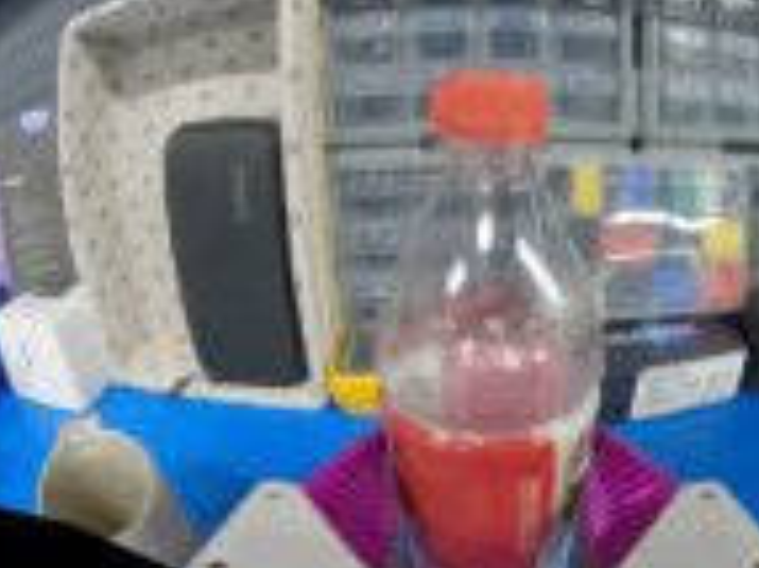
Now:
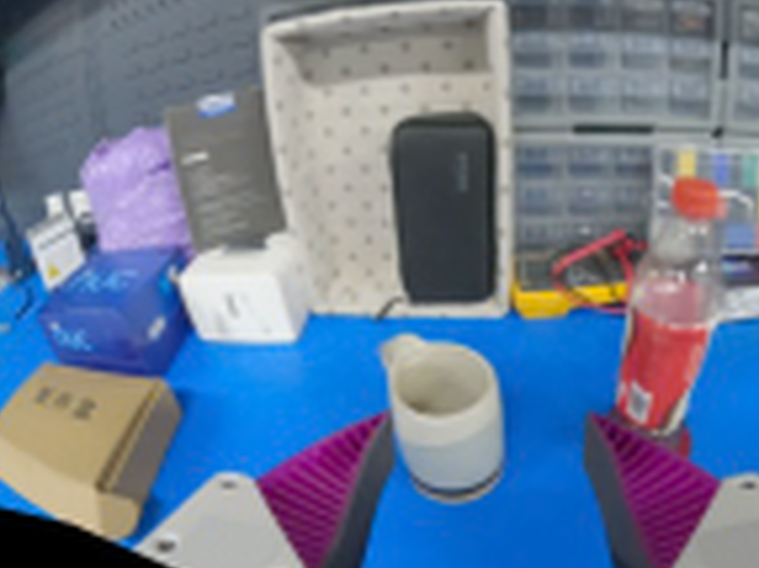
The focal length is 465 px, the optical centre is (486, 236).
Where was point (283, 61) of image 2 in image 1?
[81, 62]
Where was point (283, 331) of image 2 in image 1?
[71, 397]
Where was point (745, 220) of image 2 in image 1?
[685, 264]
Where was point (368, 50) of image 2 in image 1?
[174, 50]
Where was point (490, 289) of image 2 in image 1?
[302, 369]
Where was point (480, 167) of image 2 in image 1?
[264, 187]
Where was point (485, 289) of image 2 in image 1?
[295, 368]
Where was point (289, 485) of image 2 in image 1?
on the gripper
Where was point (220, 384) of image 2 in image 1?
[13, 443]
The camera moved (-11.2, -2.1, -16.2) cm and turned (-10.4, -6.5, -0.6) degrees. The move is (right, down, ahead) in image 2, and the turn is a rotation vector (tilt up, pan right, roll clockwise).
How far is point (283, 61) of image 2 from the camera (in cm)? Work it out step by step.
In image 1: (81, 62)
Lens distortion: too large to triangulate
Depth ≈ 42.8 cm
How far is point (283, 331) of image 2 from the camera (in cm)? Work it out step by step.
In image 1: (71, 397)
Lens distortion: too large to triangulate
Depth ≈ 49.2 cm
